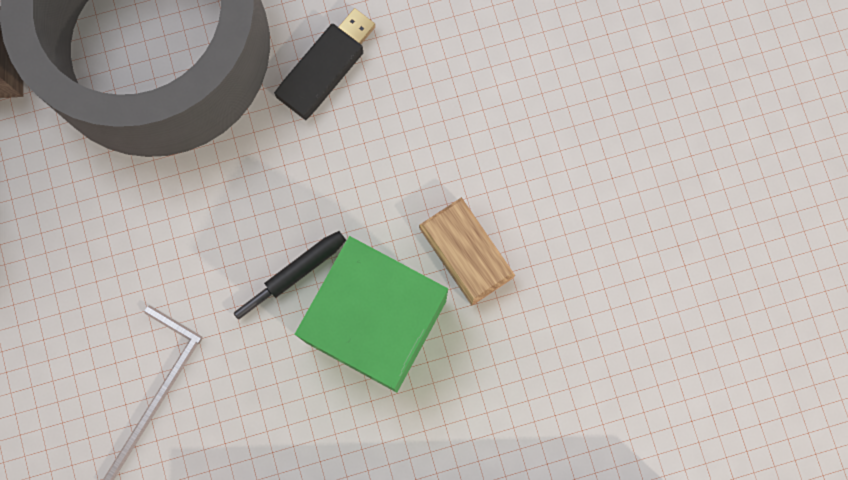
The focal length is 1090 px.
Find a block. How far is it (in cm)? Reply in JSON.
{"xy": [372, 314], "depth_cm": 42.0}
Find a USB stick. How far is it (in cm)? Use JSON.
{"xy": [325, 64], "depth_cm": 47.4}
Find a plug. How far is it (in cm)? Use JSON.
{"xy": [295, 271], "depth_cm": 45.9}
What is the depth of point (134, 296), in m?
0.466
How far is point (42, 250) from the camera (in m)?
0.469
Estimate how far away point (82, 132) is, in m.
0.464
